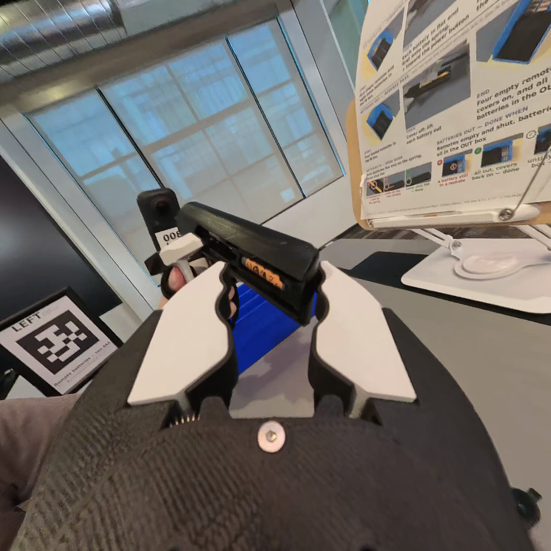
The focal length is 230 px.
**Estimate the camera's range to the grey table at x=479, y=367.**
25.5 centimeters

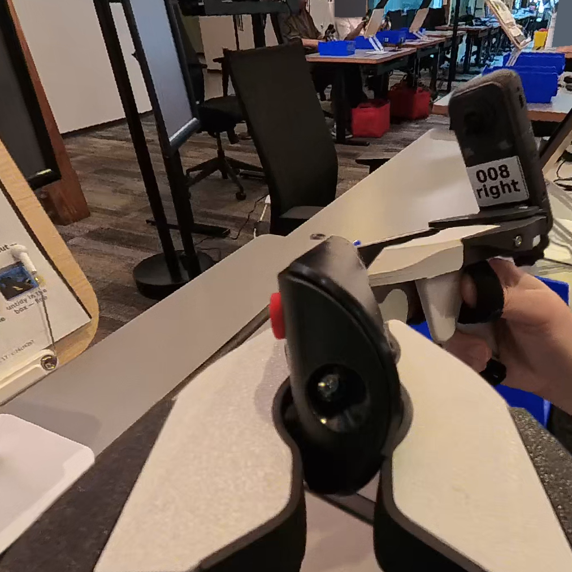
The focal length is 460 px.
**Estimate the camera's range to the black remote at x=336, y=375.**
8.1 centimeters

